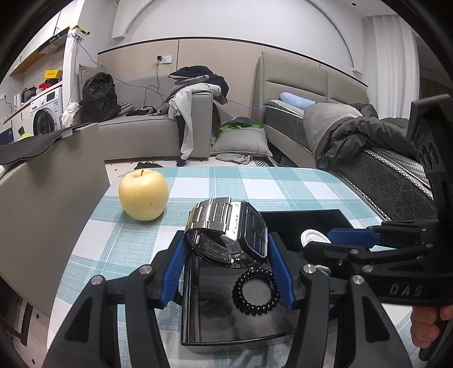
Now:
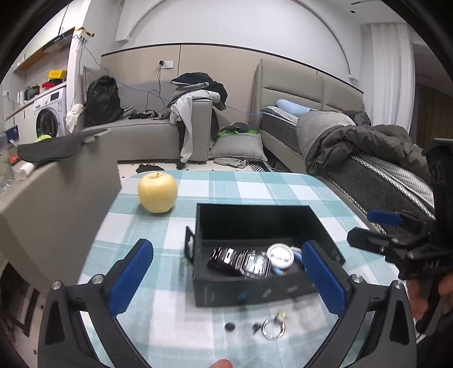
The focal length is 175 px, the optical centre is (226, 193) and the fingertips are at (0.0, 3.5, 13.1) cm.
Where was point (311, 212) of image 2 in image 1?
[342, 217]
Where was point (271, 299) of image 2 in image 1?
[281, 342]
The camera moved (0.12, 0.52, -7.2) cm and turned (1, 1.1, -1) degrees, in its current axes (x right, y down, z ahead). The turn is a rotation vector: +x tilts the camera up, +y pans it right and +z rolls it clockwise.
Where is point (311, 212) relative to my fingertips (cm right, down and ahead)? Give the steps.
Match in image 1: (342, 217)
Lens distortion: too large to triangulate
Depth ≈ 24.3 cm
Right of the camera ≈ 13.0 cm
Down from the camera ≈ 2.9 cm
From the fingertips = (right, down, depth) − fingertips = (13.0, 2.9, 24.3) − (0.0, 3.5, 13.1) = (13.0, -0.6, 11.2) cm
Would the fingertips close on that exact spot? no
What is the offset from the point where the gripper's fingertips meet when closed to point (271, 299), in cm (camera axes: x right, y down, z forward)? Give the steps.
Match in image 1: (281, 342)
Lens distortion: too large to triangulate
Depth ≈ 17.7 cm
Right of the camera ≈ 5.5 cm
Down from the camera ≈ 12.8 cm
From the fingertips = (right, down, depth) − fingertips = (5.5, 12.8, 17.7) − (0.0, 3.5, 13.1) = (5.5, 9.3, 4.6) cm
Would the fingertips close on that exact spot? no
